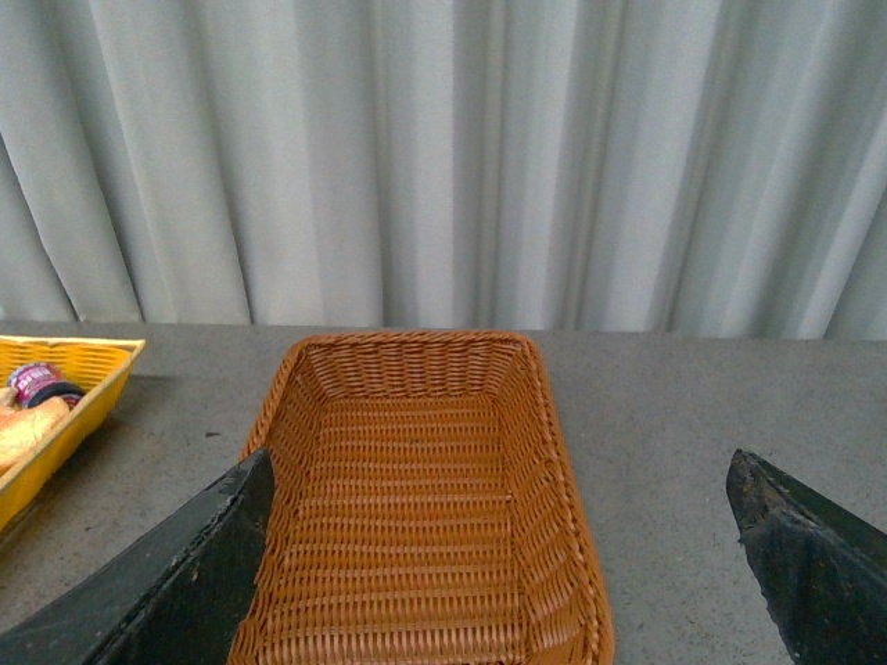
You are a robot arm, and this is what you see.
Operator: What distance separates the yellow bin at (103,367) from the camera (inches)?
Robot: 21.7 inches.
